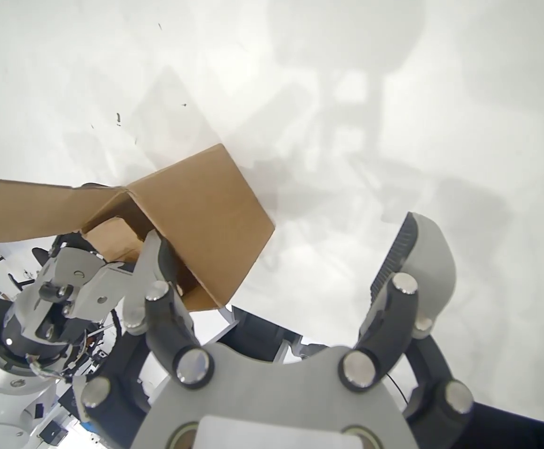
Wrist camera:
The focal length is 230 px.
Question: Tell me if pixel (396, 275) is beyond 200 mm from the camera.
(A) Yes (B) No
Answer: (B) No

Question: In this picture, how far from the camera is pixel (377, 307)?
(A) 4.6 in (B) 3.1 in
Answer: (B) 3.1 in

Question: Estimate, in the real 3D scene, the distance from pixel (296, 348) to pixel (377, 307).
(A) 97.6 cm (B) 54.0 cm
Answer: (A) 97.6 cm

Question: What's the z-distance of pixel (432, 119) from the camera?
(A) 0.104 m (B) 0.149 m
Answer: (A) 0.104 m

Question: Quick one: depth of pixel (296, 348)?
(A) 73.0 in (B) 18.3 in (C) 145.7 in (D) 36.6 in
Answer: (D) 36.6 in

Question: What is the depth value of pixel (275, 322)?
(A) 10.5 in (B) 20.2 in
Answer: (A) 10.5 in

